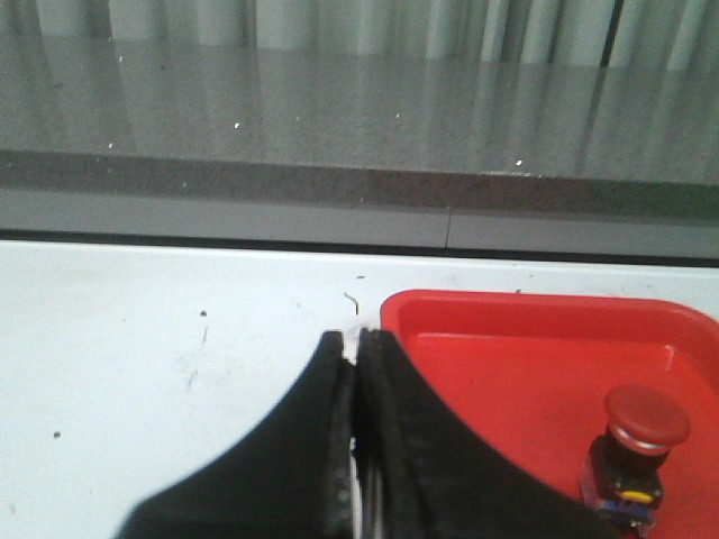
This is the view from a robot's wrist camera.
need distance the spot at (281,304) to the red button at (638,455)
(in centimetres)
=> Best guess: 29.4 centimetres.
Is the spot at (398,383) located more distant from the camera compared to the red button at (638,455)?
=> no
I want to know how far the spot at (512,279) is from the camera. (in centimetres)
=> 53.4 centimetres, roughly.
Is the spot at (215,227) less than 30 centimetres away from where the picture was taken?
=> no
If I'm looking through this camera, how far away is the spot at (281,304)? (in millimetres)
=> Around 474 millimetres.
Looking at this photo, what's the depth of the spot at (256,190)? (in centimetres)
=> Estimated at 52.7 centimetres.
